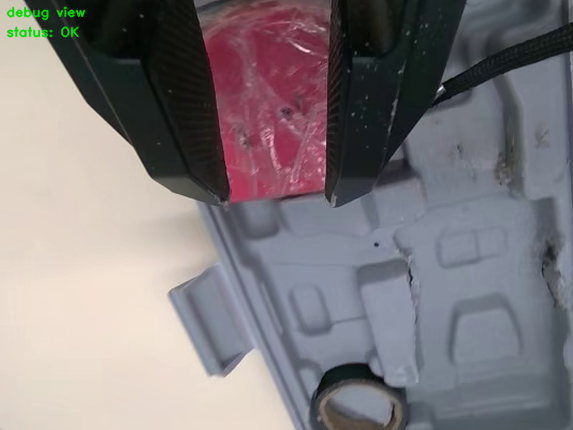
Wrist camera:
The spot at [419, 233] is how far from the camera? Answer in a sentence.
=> The spot at [419, 233] sits 14.8 centimeters from the camera.
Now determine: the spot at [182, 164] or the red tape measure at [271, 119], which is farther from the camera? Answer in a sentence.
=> As for the spot at [182, 164] and the red tape measure at [271, 119], the farther away is the red tape measure at [271, 119].
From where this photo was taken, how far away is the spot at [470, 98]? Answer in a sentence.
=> The spot at [470, 98] lies at roughly 12.4 centimeters from the camera.
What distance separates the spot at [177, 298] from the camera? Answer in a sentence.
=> The spot at [177, 298] is at a depth of 14.2 centimeters.
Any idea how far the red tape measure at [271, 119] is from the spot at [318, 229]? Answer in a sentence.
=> A straight line from the red tape measure at [271, 119] to the spot at [318, 229] would be 4.3 centimeters long.
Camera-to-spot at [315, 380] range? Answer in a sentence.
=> Measured from the camera, the spot at [315, 380] is 17.8 centimeters away.
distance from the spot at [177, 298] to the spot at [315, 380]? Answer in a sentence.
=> The direct distance between the spot at [177, 298] and the spot at [315, 380] works out to 7.5 centimeters.
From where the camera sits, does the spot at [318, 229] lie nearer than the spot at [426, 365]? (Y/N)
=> Y
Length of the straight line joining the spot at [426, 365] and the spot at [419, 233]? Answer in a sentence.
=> The direct distance between the spot at [426, 365] and the spot at [419, 233] works out to 6.4 centimeters.
